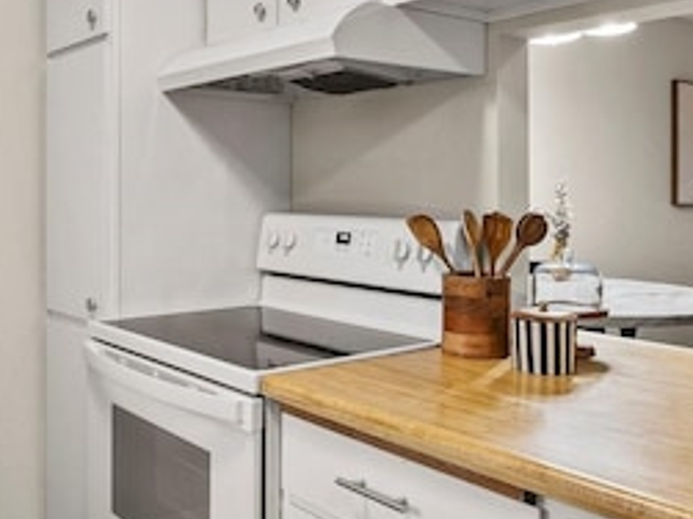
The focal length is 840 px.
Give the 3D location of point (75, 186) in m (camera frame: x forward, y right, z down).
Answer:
(2.38, -0.79, -0.21)

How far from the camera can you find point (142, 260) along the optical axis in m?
2.28

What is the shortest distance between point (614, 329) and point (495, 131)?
534 mm

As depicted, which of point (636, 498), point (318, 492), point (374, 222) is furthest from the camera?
point (374, 222)

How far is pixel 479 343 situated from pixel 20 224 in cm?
155

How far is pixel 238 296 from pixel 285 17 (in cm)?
85

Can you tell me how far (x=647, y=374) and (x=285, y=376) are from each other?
26.5 inches

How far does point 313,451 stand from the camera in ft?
5.02

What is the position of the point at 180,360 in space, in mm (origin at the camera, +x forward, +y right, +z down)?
(1804, -360, 213)

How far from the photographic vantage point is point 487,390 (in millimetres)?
1508

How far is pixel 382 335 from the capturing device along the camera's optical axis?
2.08 m

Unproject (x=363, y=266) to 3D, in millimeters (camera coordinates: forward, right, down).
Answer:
(2190, 38, 14)

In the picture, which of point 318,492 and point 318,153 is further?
point 318,153

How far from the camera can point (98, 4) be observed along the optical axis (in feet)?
7.34

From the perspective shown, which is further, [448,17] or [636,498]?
[448,17]

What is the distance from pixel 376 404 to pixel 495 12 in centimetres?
106

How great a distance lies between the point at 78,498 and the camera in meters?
2.44

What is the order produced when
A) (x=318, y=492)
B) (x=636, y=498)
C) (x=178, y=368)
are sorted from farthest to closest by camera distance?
(x=178, y=368) → (x=318, y=492) → (x=636, y=498)

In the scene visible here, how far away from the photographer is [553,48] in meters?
2.07

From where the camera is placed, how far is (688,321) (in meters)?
1.86

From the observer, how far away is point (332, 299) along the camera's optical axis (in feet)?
7.55

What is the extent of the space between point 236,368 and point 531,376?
56 centimetres

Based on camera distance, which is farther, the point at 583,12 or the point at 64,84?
the point at 64,84
